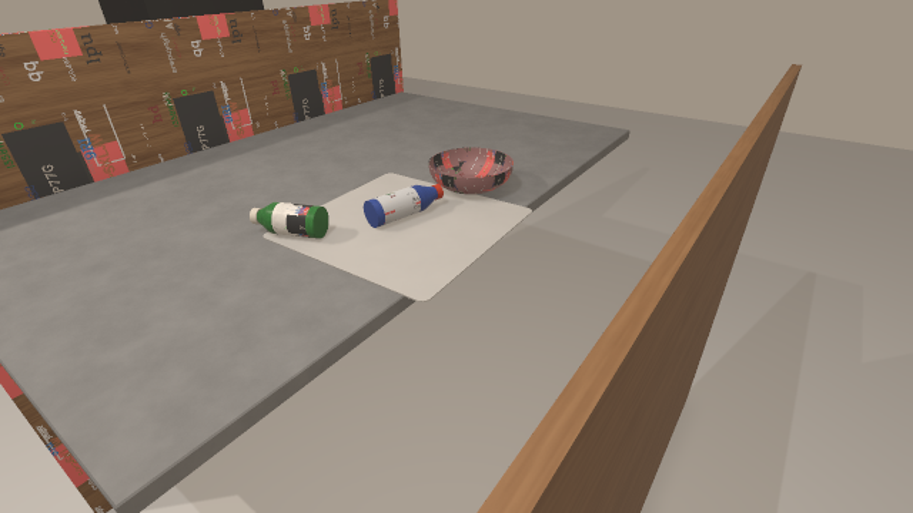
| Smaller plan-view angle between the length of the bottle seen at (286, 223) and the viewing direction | 76 degrees |
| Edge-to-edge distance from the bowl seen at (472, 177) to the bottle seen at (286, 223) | 9 inches |
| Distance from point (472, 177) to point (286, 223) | 17 inches |
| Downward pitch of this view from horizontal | 32 degrees |
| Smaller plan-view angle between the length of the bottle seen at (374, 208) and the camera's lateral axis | 40 degrees |
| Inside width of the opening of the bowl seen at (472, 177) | 7 inches |
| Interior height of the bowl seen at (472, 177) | 2 inches |
